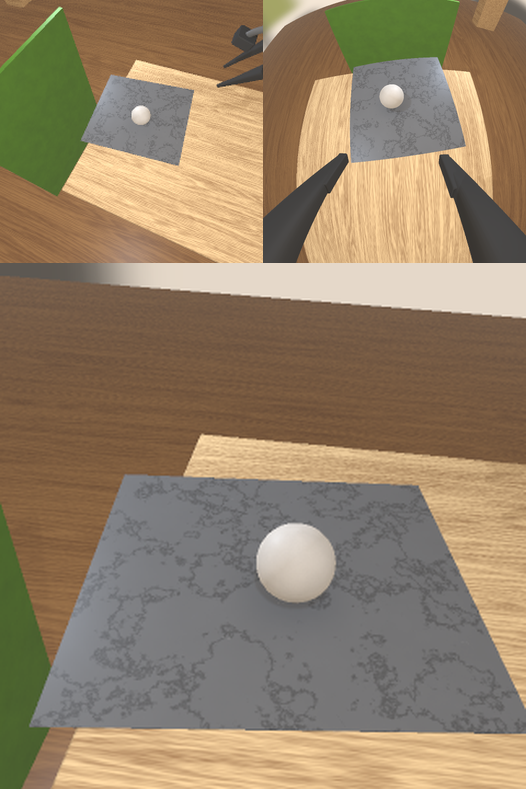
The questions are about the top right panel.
lateral correction for the ball at pixel 391,96	1.3in to the left.
gripper advance to level with the ball at pixel 391,96	11.9in.
in-hand camera vertical offset from the tool axis to the ball at pixel 391,96	0.3in up.
